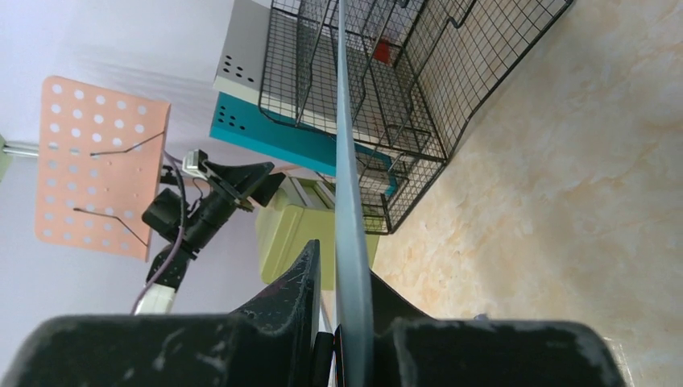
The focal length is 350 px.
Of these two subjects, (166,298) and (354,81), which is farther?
(166,298)

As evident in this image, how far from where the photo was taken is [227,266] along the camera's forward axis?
113.6cm

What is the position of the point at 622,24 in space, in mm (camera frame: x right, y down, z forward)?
(219, -133, 268)

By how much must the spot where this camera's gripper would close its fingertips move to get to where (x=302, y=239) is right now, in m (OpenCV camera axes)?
(-0.064, 0.053, 0.450)

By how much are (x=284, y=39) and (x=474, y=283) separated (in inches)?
16.66

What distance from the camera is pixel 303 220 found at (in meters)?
0.591

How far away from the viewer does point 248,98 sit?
0.429 meters

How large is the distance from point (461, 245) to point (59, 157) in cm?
88.8

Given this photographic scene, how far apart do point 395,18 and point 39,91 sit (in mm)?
887

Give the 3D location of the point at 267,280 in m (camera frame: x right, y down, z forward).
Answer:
(-0.129, 0.148, 0.606)

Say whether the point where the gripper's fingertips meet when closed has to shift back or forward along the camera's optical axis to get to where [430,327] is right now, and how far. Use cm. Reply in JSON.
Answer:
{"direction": "back", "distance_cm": 11.6}

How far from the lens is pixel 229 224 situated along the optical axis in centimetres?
119.2

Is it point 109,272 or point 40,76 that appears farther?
point 109,272

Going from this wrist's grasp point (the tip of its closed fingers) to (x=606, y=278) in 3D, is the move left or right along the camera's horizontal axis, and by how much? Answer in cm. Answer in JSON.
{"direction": "right", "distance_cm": 19.9}

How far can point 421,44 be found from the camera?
58.5cm

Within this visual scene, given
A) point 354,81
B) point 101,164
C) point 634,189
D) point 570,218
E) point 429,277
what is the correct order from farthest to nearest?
1. point 101,164
2. point 354,81
3. point 429,277
4. point 570,218
5. point 634,189

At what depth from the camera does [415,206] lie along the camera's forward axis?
0.533 meters

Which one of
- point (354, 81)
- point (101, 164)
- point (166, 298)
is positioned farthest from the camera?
point (101, 164)

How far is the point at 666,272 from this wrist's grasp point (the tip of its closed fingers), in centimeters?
22.5

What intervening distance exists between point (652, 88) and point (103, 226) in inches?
39.90

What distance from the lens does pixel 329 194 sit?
0.746 m

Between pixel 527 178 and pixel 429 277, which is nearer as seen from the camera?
pixel 527 178

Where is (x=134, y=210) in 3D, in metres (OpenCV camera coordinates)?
(-0.505, 0.034, 0.840)

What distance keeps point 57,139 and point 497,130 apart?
90.6 centimetres

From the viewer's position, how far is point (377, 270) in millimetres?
632

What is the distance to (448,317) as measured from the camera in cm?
42.1

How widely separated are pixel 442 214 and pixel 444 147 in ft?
0.303
